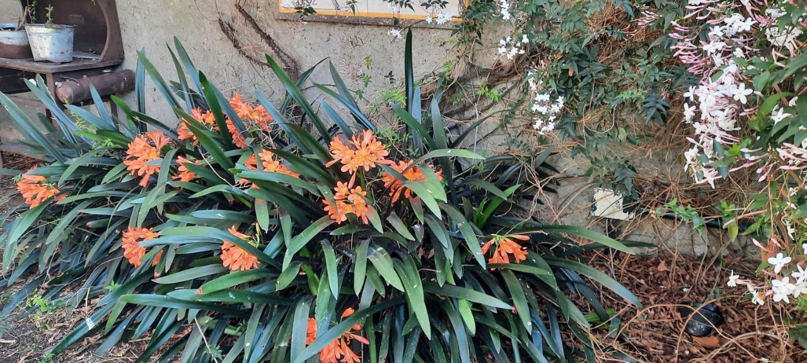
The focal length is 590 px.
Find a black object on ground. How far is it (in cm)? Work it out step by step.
Location: (701, 319)
Edge pixels: (681, 317), (722, 320)
Size in the image = √((722 − 681)² + (320 − 317)²) = 41 px
Physical size ≈ 11.7 cm
Distance from the camera = focal length × physical size ÷ size in the image = 590 × 11.7 ÷ 41 = 168.4 cm
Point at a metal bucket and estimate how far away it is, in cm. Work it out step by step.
Location: (51, 42)
Edge pixels: (25, 31), (72, 48)
Size in the image = √((72 − 25)² + (48 − 31)²) = 50 px
Physical size ≈ 21.6 cm
Distance from the camera = focal length × physical size ÷ size in the image = 590 × 21.6 ÷ 50 = 254.9 cm
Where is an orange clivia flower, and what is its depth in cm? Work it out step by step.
Location: (358, 152)
Edge pixels: (331, 155), (388, 152)
Size in the image = √((388 − 331)² + (155 − 152)²) = 57 px
Physical size ≈ 14.3 cm
Distance from the camera = focal length × physical size ÷ size in the image = 590 × 14.3 ÷ 57 = 148.0 cm
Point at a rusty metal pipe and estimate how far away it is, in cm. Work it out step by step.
Location: (97, 81)
Edge pixels: (55, 92), (134, 78)
Size in the image = √((134 − 55)² + (92 − 78)²) = 80 px
Physical size ≈ 34.9 cm
Distance from the camera = focal length × physical size ÷ size in the image = 590 × 34.9 ÷ 80 = 257.4 cm
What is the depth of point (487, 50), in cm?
203.0
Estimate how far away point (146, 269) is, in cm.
177.4
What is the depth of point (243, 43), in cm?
249.2
